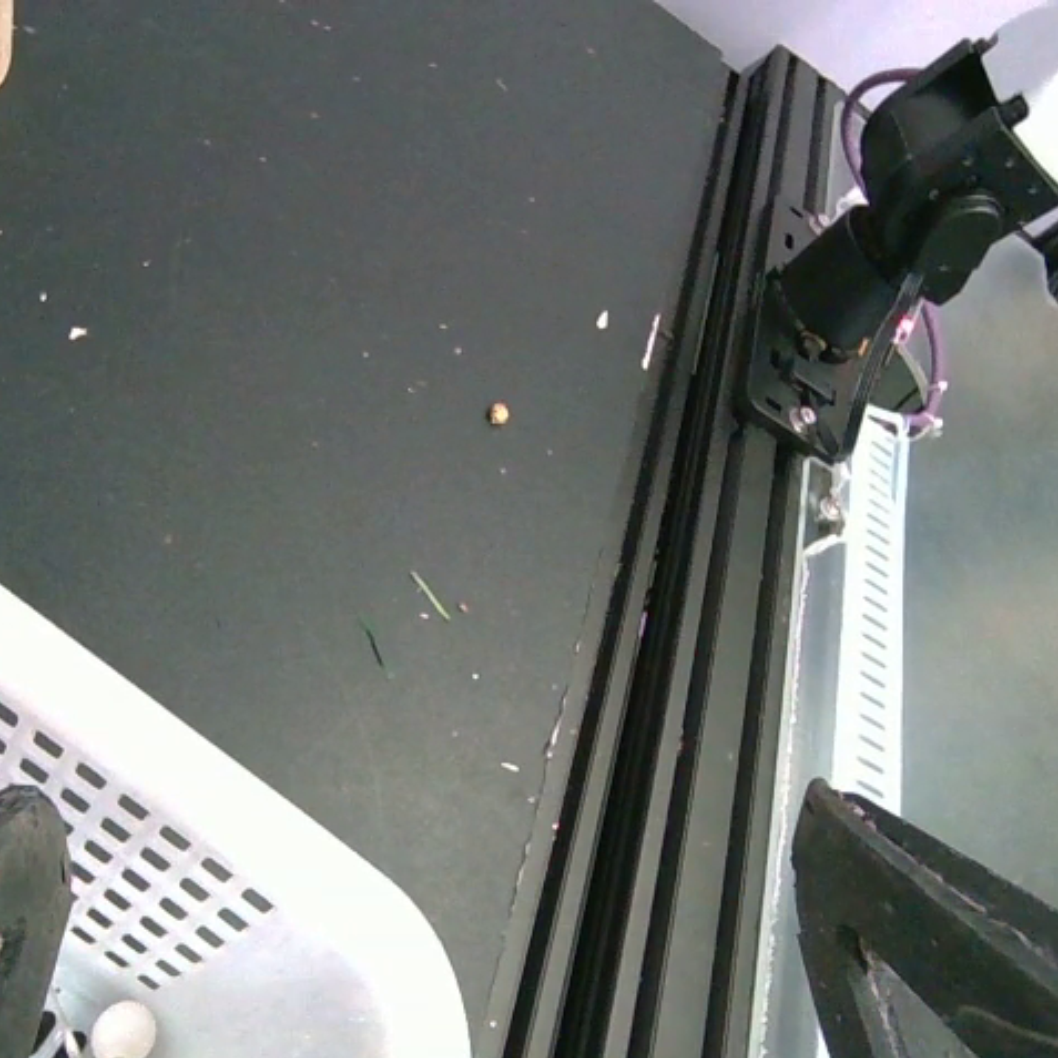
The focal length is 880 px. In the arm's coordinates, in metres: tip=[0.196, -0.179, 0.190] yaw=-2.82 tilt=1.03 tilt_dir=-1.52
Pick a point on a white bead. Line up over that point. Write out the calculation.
White bead: at (123, 1032)
Going straight down, the gripper lands at: (236, 927)
Error right in the image ≈ -0.012 m
Error up in the image ≈ -0.020 m
Image right, in the arm's axes = (cos(yaw), sin(yaw)) = (cos(-2.82), sin(-2.82)) = (-0.949, -0.316)
Image up, in the arm's axes = (-sin(yaw), cos(yaw)) = (0.316, -0.949)
Move = error right · image right + error up · image up = -0.012 · (-0.949, -0.316) + (-0.020) · (0.316, -0.949) = (0.005, 0.023) m
Goal = tip + move = (0.196, -0.179) + (0.005, 0.023) = (0.201, -0.156) m
Length of the move = √(0.005² + 0.023²) = 0.024 m
Lined up before the move (within 0.02 m)? 0.024 ≥ 0.02, so no
